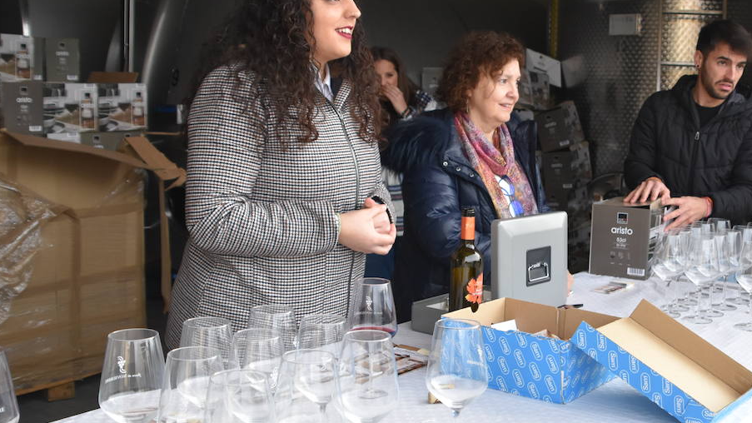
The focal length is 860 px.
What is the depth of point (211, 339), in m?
1.274
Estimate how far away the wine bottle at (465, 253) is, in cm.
195.9
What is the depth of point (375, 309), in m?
1.603
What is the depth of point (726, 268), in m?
2.373
